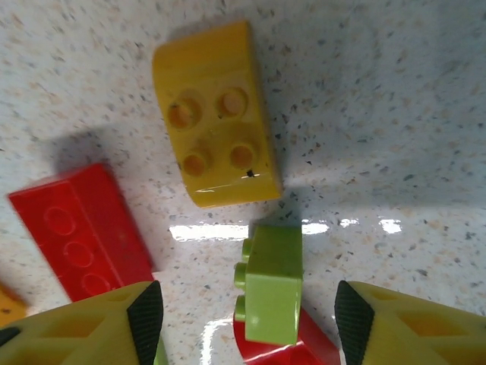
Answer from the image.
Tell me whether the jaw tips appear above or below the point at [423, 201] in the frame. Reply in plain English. In the frame, the jaw tips are below the point at [423, 201].
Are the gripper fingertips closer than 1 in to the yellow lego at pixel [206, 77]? No.
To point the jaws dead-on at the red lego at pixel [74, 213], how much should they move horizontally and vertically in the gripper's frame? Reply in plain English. Go 2.6 in to the left and 0.5 in up.
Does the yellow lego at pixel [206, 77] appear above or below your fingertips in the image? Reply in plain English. In the image, the yellow lego at pixel [206, 77] is above the fingertips.
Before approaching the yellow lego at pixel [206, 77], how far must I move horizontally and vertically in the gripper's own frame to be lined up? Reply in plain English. The in-plane displacement from the gripper axis to the yellow lego at pixel [206, 77] amounts to 0.5 in to the left and 2.4 in up.
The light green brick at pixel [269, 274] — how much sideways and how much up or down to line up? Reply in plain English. That's 0.3 in to the right and 0.1 in up.
